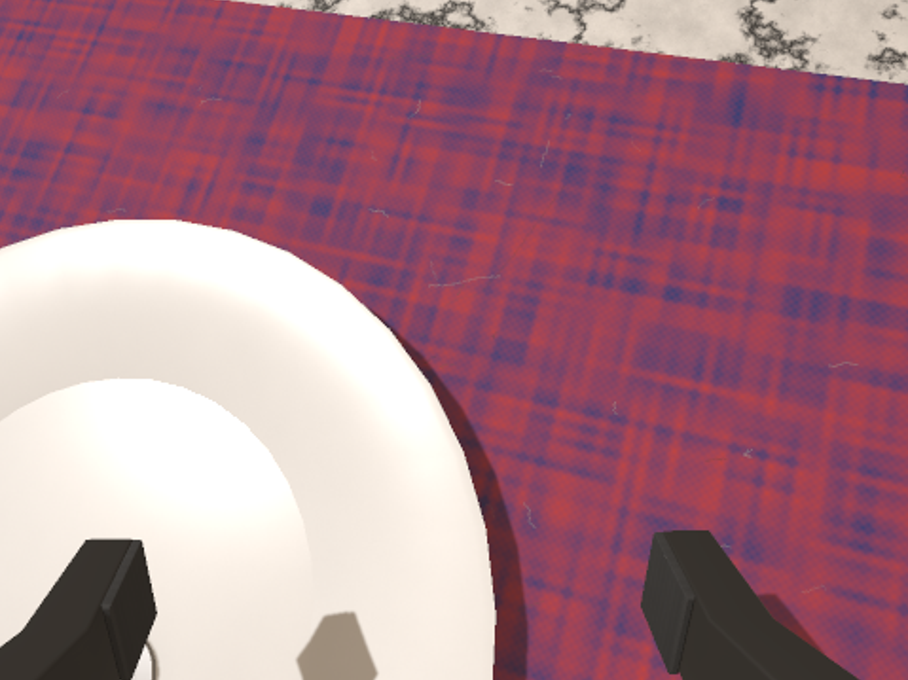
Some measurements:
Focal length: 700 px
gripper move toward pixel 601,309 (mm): 61 right, 23 up, 82 forward
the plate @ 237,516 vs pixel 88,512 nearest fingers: plate
